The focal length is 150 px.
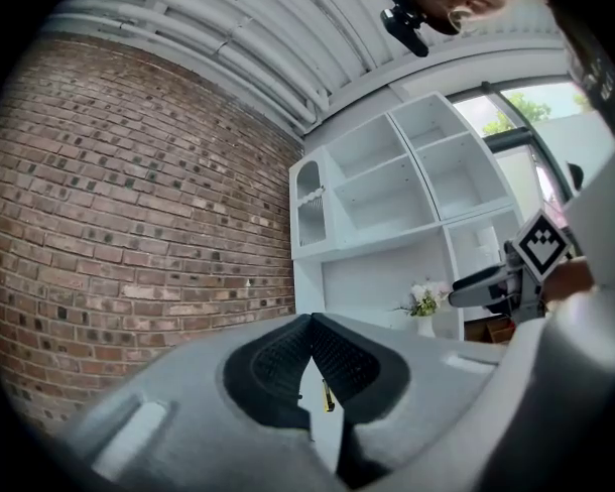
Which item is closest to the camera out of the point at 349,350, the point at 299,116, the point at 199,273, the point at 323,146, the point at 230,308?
the point at 349,350

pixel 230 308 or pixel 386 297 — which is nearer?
pixel 230 308

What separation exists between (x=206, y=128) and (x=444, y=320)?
4.938 ft

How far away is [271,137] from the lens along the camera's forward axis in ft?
3.616

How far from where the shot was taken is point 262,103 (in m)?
1.031

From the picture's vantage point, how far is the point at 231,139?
797 millimetres

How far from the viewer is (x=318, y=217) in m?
0.760

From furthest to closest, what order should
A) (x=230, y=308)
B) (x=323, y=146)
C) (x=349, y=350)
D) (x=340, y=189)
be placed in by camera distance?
(x=323, y=146) > (x=340, y=189) > (x=230, y=308) > (x=349, y=350)

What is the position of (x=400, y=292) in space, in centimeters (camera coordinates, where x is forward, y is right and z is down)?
(70.5, 48.5, 25.0)

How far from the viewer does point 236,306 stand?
66.5 centimetres

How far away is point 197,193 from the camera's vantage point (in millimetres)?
613

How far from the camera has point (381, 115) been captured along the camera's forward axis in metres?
0.578

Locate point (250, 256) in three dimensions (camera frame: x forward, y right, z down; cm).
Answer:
(78.7, -30.4, 5.8)

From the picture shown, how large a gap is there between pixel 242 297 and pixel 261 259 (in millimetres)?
233

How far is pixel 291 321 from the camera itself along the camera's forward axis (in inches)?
3.89

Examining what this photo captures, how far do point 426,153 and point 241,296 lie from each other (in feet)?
3.481

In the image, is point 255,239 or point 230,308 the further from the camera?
point 255,239

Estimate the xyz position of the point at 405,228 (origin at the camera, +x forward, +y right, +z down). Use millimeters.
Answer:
(698, 506, -88)

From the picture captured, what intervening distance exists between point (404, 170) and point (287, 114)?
1.133 metres

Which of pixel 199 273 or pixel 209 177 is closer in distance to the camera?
pixel 199 273

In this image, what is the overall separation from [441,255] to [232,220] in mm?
1060

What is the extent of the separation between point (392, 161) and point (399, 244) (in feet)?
1.220

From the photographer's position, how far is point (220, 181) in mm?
714
